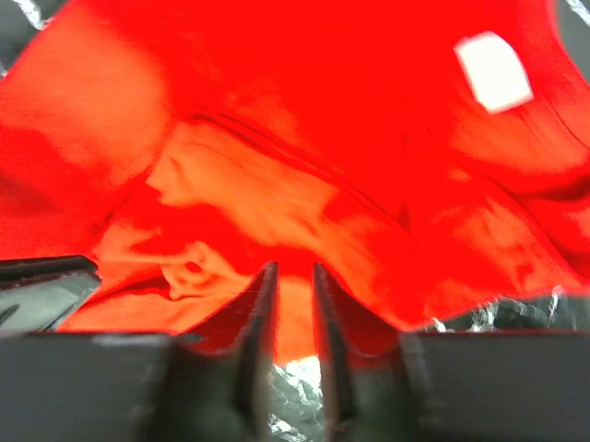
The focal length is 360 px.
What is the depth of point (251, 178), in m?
0.179
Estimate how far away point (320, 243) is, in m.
0.198
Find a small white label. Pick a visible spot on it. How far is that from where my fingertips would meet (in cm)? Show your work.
Where the fingertips would meet: pixel (294, 272), depth ≈ 14.9 cm
Small white label: pixel (493, 73), depth ≈ 14.9 cm
Ahead = object depth - fingertip depth = 14.9 - 14.9 = 0.0 cm
Right of the fingertips ≈ 8.3 cm
Down from the fingertips ≈ -8.3 cm
Total distance = sqrt(ahead^2 + right^2 + down^2) = sqrt(0.0^2 + 8.3^2 + (-8.3)^2) = 11.7 cm
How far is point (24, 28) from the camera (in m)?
0.166
